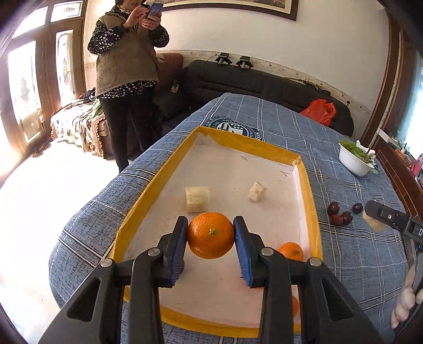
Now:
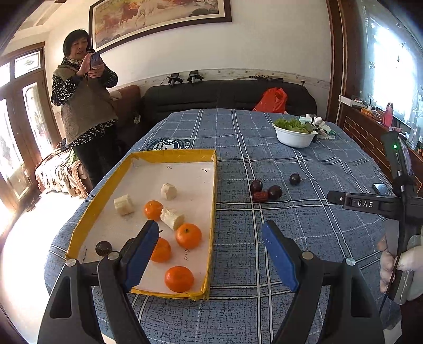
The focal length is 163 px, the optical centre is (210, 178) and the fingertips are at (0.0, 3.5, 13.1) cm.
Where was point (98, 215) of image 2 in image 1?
[153, 202]
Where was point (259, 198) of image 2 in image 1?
[337, 221]
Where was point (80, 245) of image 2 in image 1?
[128, 243]
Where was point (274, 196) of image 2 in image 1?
[346, 221]
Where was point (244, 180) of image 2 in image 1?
[320, 197]
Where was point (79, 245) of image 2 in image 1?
[127, 244]
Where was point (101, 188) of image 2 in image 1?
[163, 165]
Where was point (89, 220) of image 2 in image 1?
[143, 210]
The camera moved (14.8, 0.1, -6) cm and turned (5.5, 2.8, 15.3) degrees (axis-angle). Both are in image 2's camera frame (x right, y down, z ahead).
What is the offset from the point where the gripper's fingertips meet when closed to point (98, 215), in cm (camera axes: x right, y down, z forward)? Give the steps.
In image 1: (153, 202)
Lens distortion: too large to triangulate
Depth by eye ≈ 26.2 cm
Right of the camera ≈ -22.4 cm
Down from the camera ≈ 7.3 cm
From the fingertips = (right, down, depth) − fingertips = (-22.4, 7.3, 26.2) − (0.0, 3.5, 13.1) = (-22.4, 3.8, 13.1) cm
Between the fingers? no
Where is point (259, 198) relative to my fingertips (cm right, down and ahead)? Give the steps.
In image 1: (337, 221)
Lens distortion: too large to triangulate
Depth by eye ≈ 29.0 cm
Right of the camera ≈ 9.0 cm
Down from the camera ≈ 3.7 cm
From the fingertips = (right, down, depth) − fingertips = (9.0, 3.7, 29.0) − (0.0, 3.5, 13.1) = (9.0, 0.2, 15.9) cm
Between the fingers? no
